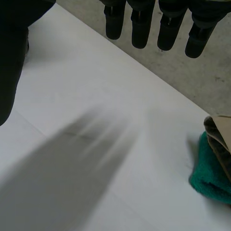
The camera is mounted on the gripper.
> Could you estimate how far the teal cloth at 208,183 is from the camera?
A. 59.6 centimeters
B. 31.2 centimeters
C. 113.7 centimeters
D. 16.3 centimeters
B.
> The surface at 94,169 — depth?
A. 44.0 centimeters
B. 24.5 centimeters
B.
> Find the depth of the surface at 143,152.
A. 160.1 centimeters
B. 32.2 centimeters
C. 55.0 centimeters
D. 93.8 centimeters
B.
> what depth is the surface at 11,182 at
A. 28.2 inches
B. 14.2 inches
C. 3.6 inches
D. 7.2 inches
D.
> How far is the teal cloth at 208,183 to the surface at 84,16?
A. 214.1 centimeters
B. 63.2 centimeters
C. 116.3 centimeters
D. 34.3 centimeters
B.
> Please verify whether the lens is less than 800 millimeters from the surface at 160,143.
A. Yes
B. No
A.
